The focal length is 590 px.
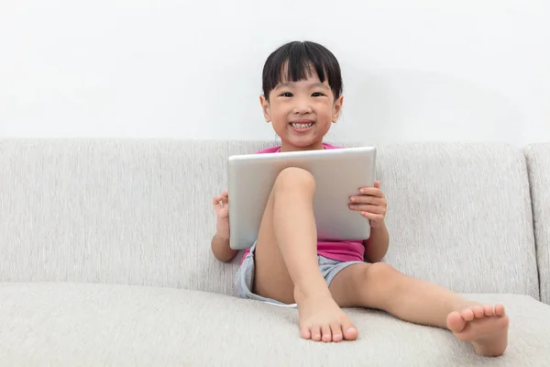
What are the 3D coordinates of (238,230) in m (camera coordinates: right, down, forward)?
(-0.08, 0.11, 1.35)

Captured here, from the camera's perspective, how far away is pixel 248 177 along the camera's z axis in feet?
4.06

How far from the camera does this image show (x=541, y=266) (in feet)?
5.04

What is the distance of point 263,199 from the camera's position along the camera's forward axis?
1284 millimetres

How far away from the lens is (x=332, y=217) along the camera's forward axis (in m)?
1.32

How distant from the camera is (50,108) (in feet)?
5.93

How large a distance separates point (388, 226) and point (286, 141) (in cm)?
35

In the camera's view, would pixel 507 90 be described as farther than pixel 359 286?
Yes

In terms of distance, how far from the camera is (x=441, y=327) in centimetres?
105

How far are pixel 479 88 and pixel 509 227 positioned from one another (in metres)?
0.50

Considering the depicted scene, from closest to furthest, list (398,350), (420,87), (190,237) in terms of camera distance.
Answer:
(398,350) → (190,237) → (420,87)

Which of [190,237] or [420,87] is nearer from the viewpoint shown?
[190,237]

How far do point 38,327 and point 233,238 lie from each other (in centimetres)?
49

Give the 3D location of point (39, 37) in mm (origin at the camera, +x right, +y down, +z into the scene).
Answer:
(-720, -447, 1798)

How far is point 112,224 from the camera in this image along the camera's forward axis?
1545 millimetres

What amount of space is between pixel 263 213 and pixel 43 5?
1037mm

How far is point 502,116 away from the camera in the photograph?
1.83 metres

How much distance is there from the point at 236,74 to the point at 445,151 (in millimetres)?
666

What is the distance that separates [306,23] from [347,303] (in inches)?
35.8

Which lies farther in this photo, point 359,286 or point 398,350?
point 359,286

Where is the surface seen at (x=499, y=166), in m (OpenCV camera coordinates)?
(0.61, -0.05, 1.60)

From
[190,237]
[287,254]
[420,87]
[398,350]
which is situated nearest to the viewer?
[398,350]

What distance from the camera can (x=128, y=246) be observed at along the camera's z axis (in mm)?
1532
